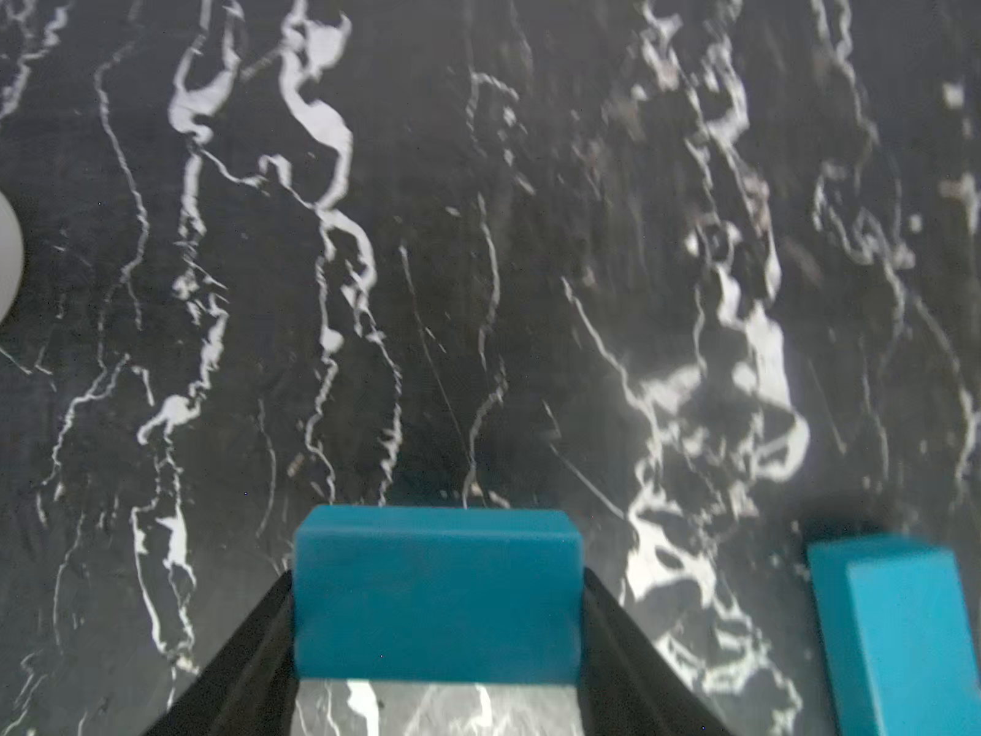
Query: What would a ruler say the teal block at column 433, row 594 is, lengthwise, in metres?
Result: 0.057 metres
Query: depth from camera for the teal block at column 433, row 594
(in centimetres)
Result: 8.2 centimetres
